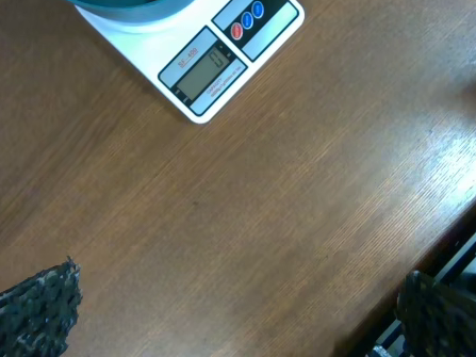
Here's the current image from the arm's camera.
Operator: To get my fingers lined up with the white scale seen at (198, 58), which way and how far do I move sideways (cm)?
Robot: left 4.4 centimetres
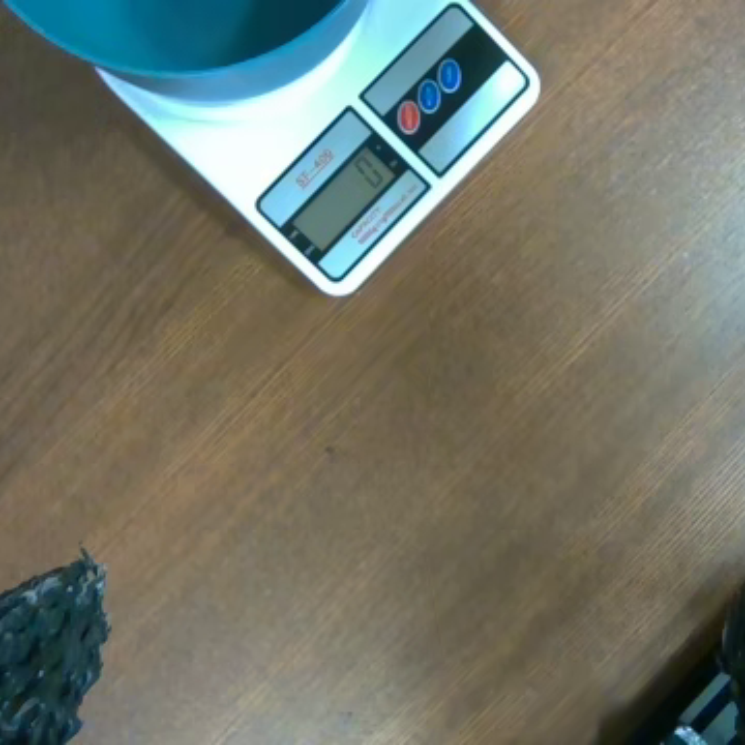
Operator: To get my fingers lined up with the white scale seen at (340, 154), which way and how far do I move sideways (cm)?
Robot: left 4.3 centimetres
